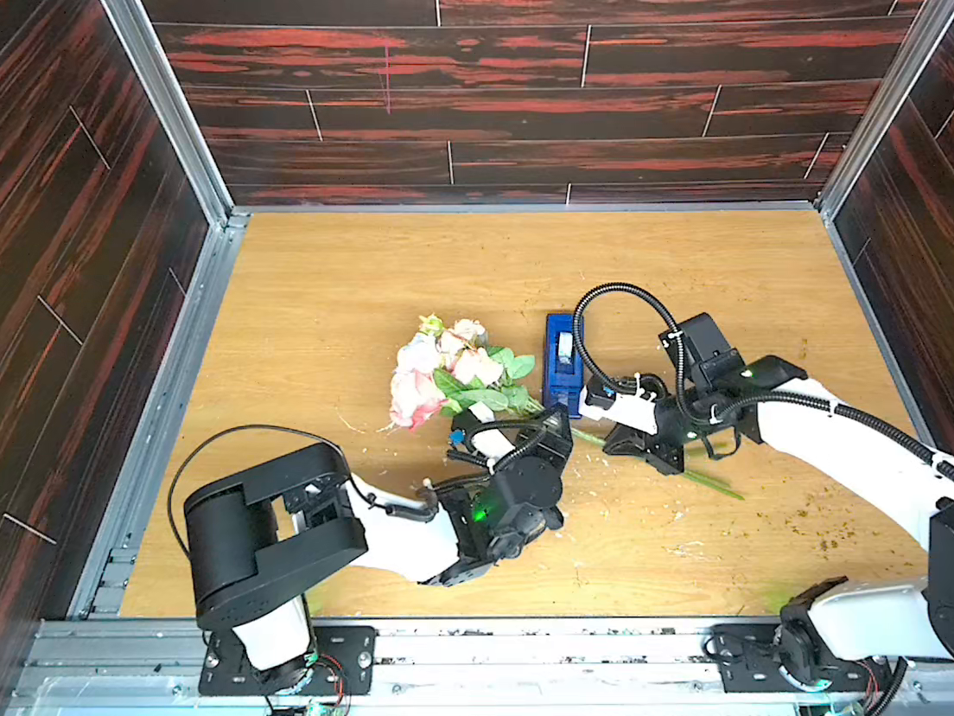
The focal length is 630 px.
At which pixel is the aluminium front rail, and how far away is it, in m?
(581, 678), 0.744 m
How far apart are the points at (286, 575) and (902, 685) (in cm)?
71.4
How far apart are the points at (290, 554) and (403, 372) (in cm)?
34.9
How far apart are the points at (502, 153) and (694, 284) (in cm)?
40.9
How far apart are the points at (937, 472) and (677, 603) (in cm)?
43.5
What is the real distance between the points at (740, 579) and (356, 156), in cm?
88.9
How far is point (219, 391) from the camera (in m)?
0.98
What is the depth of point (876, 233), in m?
1.11
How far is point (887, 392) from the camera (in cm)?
97.5
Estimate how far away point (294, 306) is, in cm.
108.3
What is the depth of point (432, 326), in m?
0.82
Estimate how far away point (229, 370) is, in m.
1.01
